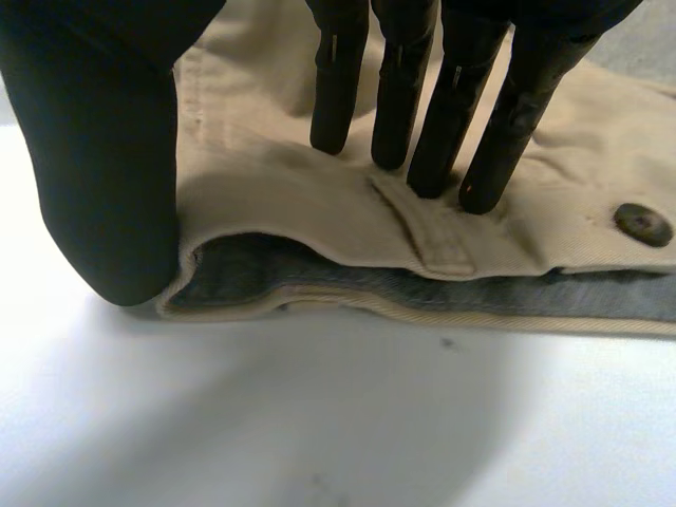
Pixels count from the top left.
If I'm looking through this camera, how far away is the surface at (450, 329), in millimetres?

about 305 mm

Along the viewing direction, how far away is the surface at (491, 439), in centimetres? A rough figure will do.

about 26 cm

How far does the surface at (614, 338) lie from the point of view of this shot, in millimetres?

about 305 mm

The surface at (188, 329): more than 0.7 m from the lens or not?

no

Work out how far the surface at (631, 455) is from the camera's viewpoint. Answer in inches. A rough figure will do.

about 10 in

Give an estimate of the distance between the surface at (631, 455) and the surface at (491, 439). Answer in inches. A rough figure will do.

about 3 in

